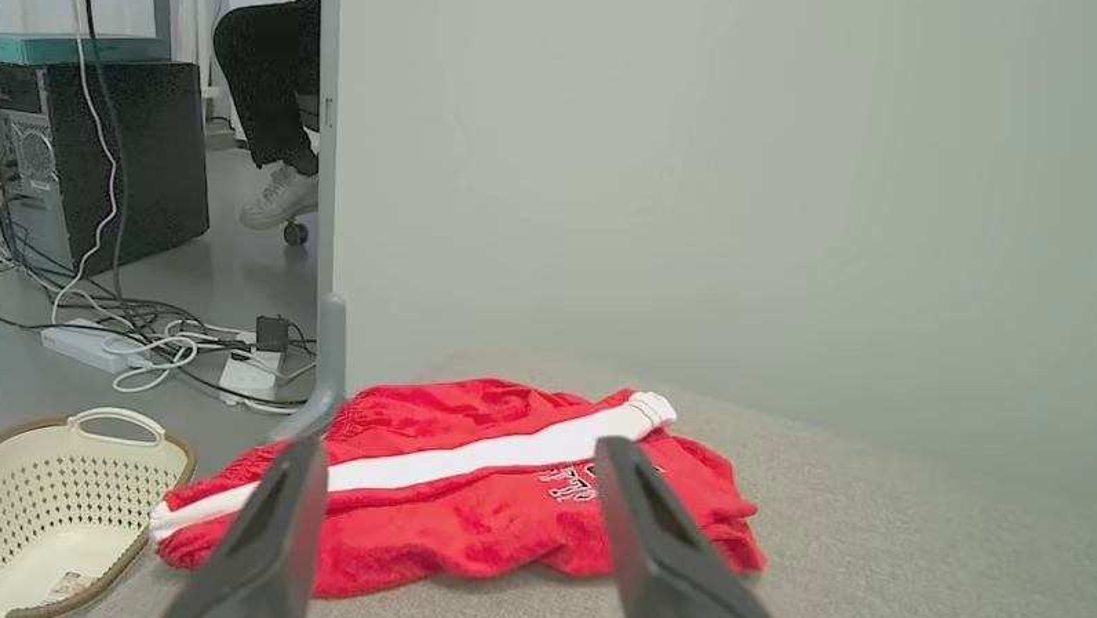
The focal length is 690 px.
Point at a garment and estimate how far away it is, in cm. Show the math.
Location: (270, 32)
Endpoints: (267, 4), (267, 163)
Size in the image = 163 − 4 = 159 px
Physical size ≈ 37.7 cm
Depth = focal length × physical size / size in the image = 690 × 37.7 / 159 = 163.6 cm
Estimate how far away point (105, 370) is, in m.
1.270
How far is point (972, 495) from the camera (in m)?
0.435
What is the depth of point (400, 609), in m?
0.305
